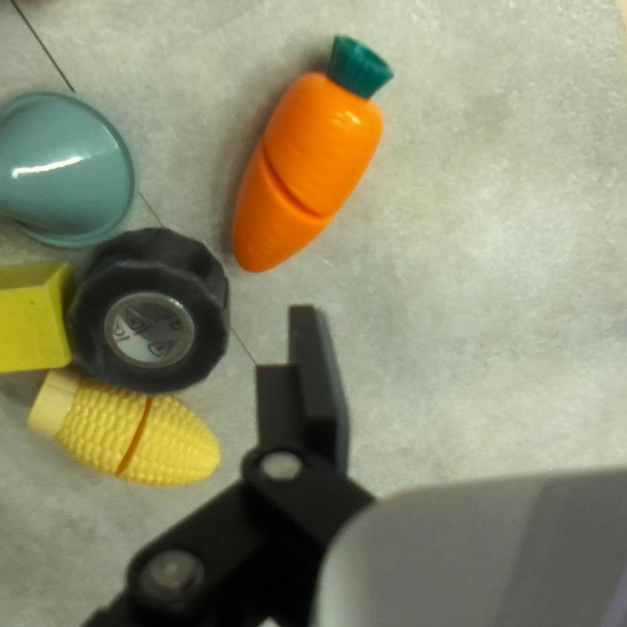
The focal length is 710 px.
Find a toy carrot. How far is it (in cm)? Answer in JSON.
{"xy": [316, 148], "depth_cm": 21.3}
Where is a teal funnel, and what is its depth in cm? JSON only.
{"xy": [47, 173], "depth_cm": 22.0}
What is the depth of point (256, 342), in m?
0.287
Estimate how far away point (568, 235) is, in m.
0.265
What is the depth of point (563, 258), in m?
0.270
